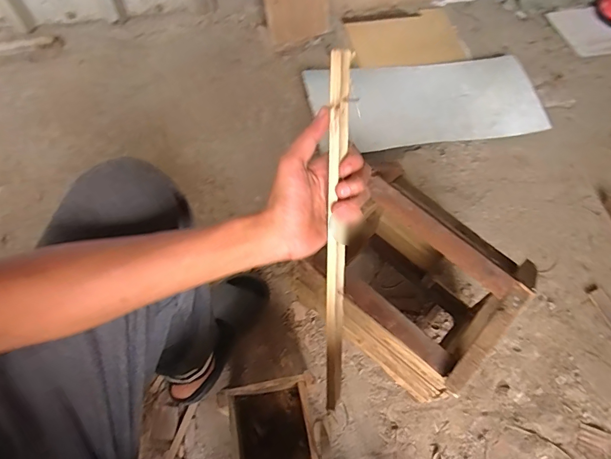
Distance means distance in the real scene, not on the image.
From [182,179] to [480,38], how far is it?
0.98 meters

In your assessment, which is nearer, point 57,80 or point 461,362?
point 461,362

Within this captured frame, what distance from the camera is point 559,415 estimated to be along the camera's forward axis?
26.23 inches

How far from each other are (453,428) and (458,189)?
0.52 metres

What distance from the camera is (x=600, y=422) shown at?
65.6 centimetres

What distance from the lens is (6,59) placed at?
3.688 feet

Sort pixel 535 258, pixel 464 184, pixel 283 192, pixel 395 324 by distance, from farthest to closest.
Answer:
pixel 464 184
pixel 535 258
pixel 395 324
pixel 283 192

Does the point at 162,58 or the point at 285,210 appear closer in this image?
the point at 285,210

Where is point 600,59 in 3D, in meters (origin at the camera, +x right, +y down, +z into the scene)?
(0.909, -0.523, 1.127)

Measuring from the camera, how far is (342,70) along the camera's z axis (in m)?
0.32

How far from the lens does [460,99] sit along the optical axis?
3.298 ft

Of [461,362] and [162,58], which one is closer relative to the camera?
[461,362]

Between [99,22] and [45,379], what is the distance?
1185 millimetres

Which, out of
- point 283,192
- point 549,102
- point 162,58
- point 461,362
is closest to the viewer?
point 283,192

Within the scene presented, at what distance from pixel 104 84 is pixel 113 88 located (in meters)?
0.02

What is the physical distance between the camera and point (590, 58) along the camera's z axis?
3.699 ft

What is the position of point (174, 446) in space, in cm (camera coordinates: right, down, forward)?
(-22.3, 37.5, 69.3)

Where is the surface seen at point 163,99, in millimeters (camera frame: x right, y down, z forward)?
(-372, -344, 1063)

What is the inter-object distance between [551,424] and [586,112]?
0.83 m

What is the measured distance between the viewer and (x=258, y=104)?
1058mm

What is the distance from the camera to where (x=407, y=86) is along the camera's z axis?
1013 millimetres

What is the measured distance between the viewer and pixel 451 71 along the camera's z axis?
3.406 feet

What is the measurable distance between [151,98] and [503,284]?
3.218ft
